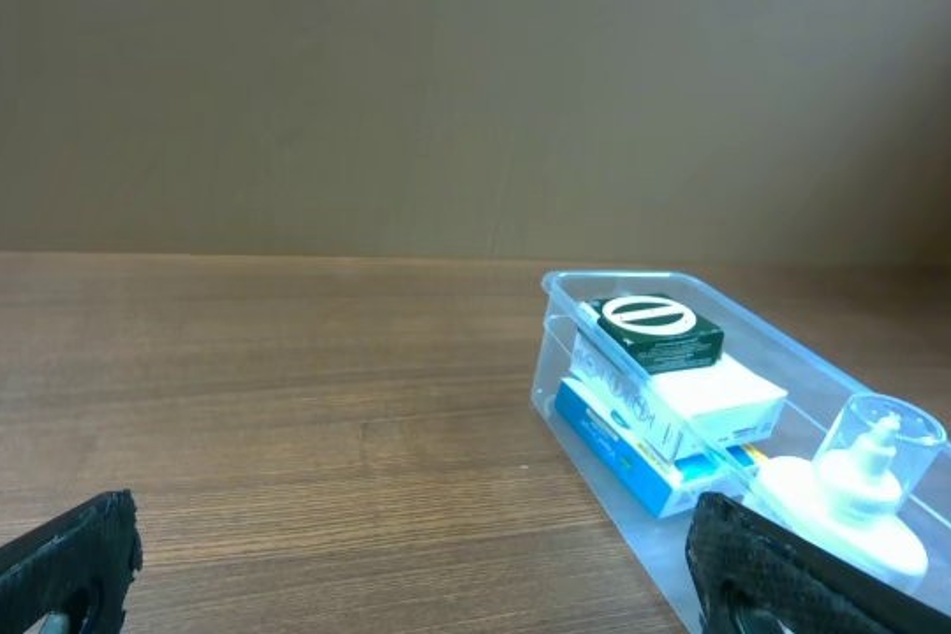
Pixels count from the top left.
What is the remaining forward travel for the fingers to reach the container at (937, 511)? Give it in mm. 133 mm.
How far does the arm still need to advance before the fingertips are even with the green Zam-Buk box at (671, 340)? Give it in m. 0.229 m.
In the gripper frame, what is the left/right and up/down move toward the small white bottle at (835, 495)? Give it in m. Right: 0.161 m, down: 0.084 m.
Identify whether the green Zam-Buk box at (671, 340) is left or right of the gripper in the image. Right.
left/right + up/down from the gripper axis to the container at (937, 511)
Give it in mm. Right: 250 mm, down: 131 mm.
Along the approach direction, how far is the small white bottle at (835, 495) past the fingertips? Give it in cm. 9.5 cm.
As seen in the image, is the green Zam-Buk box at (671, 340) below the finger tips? No.
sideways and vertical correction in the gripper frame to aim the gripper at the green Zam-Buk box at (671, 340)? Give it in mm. Right: 152 mm, down: 90 mm.
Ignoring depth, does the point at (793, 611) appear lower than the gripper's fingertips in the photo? Yes.
